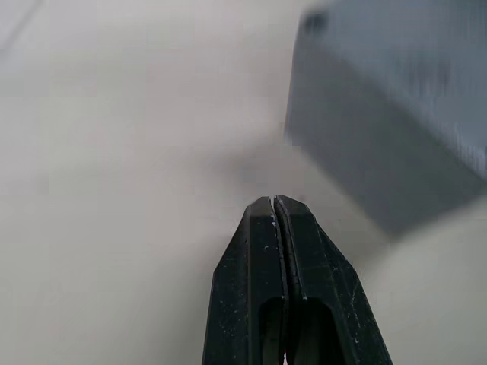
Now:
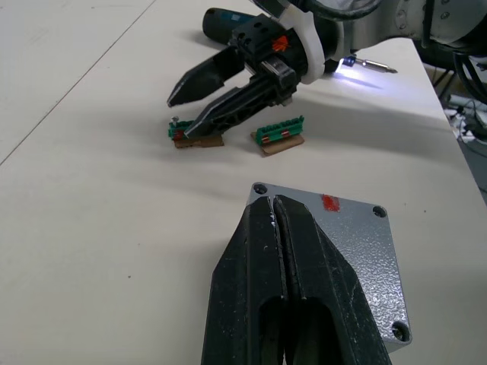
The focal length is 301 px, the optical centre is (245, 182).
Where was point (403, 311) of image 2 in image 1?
out of view
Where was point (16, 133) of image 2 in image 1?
out of view
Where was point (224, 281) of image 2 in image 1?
on the gripper
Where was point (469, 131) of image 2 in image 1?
out of view
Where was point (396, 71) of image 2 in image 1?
out of view
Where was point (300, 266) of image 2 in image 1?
on the gripper
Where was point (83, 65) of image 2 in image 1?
out of view
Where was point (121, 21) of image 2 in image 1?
out of view
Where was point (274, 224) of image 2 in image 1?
on the gripper
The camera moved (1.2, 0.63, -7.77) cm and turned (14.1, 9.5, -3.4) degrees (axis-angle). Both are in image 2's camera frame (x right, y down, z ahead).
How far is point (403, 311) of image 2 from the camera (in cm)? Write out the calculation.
Match in image 1: out of view, so can't triangulate
Depth ≈ 12.0 cm
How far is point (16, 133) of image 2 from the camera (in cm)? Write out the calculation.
Match in image 1: out of view, so can't triangulate
Depth ≈ 21.8 cm
